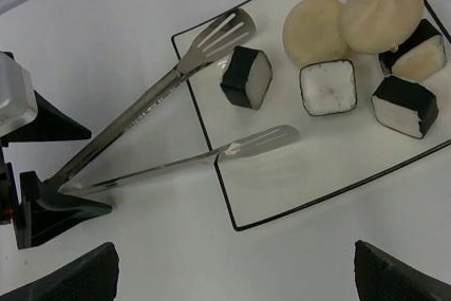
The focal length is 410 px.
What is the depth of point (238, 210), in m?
0.36
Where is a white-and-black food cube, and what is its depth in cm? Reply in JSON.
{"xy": [406, 107], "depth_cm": 28.8}
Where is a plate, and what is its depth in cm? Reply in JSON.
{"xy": [344, 151], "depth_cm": 34.0}
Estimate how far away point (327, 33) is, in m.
0.33
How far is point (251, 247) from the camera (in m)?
0.35
